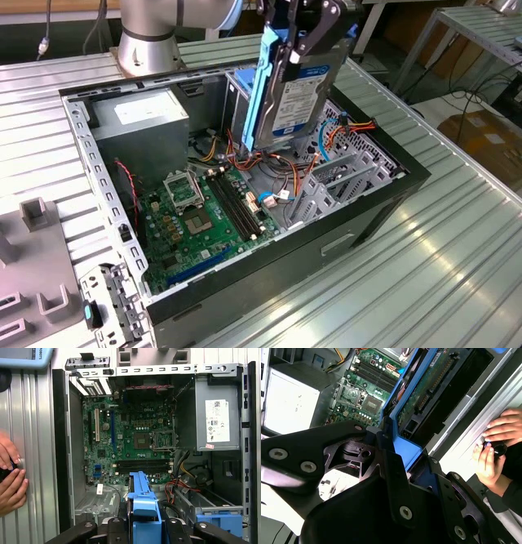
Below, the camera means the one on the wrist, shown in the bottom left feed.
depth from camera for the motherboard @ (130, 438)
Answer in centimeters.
43.8 centimeters
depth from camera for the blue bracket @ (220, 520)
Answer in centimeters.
28.8 centimeters
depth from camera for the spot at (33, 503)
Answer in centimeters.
46.5 centimeters
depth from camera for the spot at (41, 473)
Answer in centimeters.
46.3 centimeters
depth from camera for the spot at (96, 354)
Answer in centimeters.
44.8 centimeters
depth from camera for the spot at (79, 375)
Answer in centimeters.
28.4 centimeters
